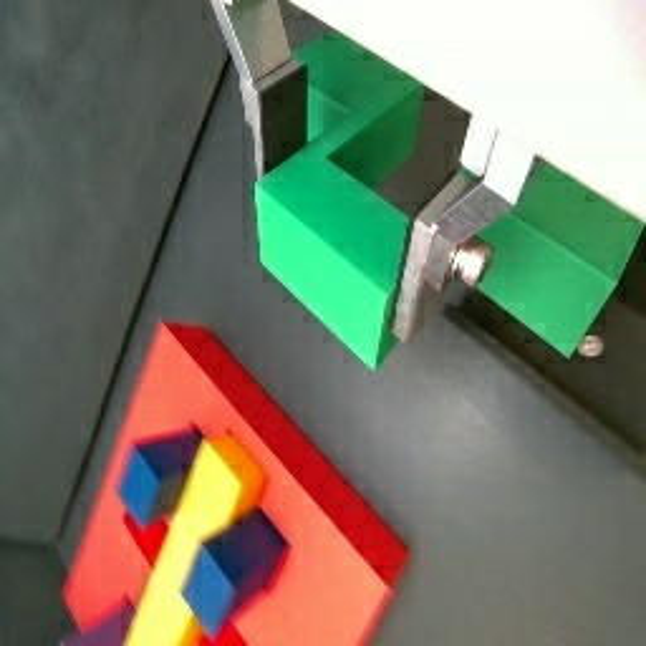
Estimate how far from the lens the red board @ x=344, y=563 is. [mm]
Around 249 mm
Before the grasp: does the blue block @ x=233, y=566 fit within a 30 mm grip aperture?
No
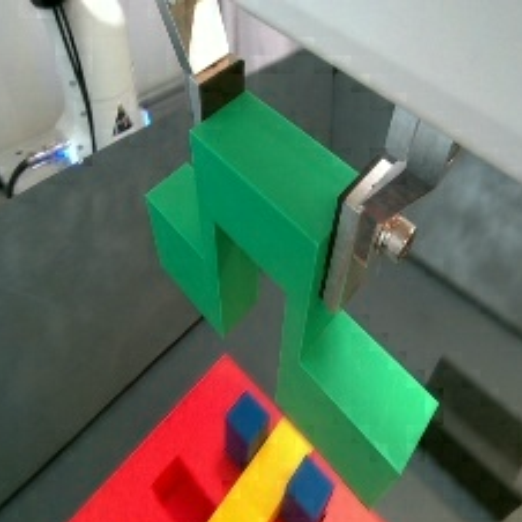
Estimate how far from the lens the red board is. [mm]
Around 372 mm
